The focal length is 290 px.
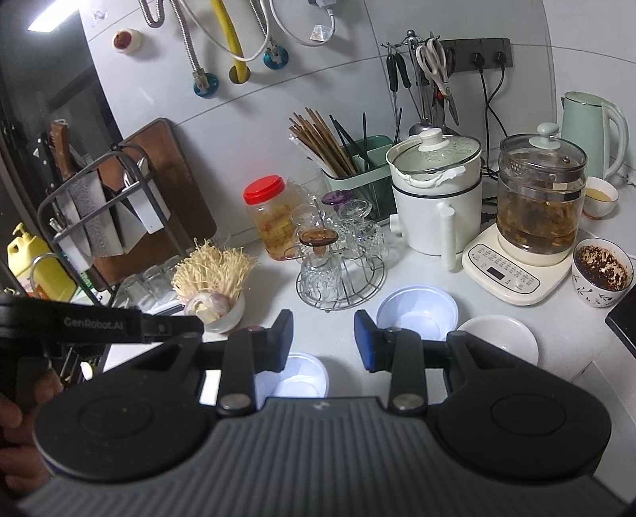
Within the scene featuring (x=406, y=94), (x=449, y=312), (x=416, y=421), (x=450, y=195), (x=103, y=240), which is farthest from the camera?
(x=406, y=94)

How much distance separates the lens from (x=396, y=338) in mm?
92

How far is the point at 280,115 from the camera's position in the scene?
589 mm

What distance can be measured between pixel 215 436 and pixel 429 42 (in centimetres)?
62.3

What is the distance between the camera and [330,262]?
0.45 metres

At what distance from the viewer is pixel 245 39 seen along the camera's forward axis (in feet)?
1.55

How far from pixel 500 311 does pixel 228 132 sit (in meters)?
0.62

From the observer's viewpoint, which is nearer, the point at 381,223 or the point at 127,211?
the point at 127,211

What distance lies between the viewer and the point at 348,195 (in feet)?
1.72

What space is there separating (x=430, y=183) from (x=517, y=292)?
0.21 metres

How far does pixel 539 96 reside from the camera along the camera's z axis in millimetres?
647

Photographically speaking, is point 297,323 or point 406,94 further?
point 406,94

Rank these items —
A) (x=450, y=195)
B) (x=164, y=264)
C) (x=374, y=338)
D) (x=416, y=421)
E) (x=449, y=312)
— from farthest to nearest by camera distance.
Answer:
(x=164, y=264), (x=450, y=195), (x=449, y=312), (x=374, y=338), (x=416, y=421)

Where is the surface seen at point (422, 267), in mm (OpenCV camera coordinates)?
(183, 41, 514)

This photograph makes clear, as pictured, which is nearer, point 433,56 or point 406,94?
point 433,56

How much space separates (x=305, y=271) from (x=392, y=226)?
21.5 centimetres

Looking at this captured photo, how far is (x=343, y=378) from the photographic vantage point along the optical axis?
380 millimetres

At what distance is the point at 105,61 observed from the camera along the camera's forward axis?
420 mm

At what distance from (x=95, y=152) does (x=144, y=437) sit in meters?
0.75

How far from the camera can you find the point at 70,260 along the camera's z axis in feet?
1.55

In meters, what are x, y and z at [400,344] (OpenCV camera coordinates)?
(0.024, 0.031, 0.085)

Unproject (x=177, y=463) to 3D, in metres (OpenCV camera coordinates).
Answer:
(-0.025, 0.038, 0.035)

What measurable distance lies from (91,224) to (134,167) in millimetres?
166
